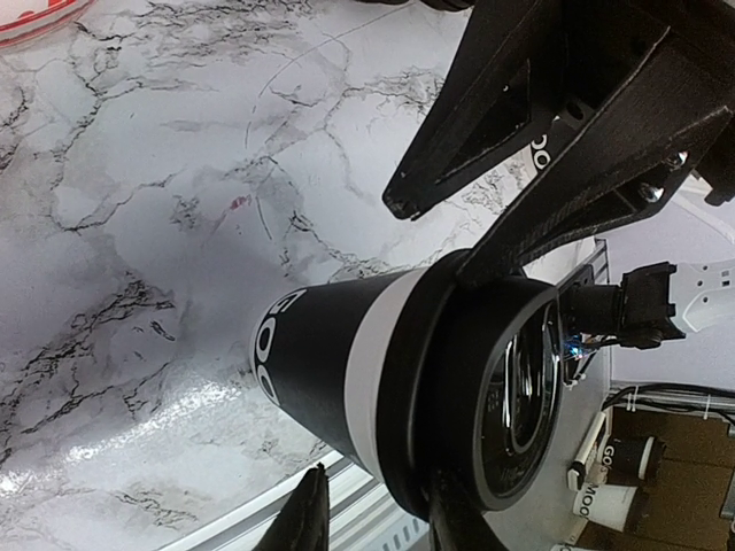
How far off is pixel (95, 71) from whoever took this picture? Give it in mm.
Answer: Close to 125 mm.
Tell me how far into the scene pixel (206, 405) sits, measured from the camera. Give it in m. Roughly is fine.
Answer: About 0.16 m from the camera.
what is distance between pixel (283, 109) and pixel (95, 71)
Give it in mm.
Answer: My estimate is 100 mm.
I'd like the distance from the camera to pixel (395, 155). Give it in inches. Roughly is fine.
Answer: It's about 10 in away.
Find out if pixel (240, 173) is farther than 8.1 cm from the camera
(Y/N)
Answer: Y.
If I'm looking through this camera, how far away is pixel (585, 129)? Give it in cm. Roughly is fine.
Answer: About 7 cm.
